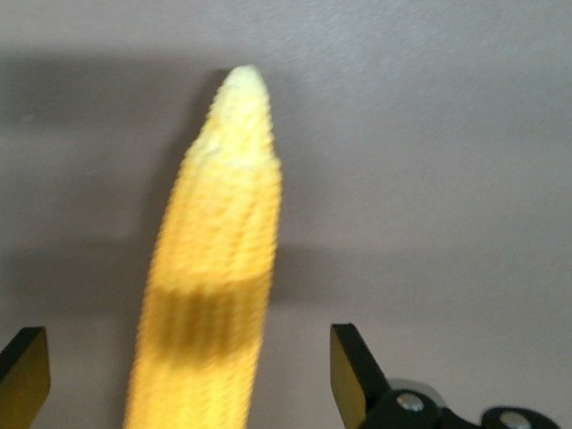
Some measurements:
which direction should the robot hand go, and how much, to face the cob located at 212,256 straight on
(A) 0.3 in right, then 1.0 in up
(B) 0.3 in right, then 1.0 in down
A
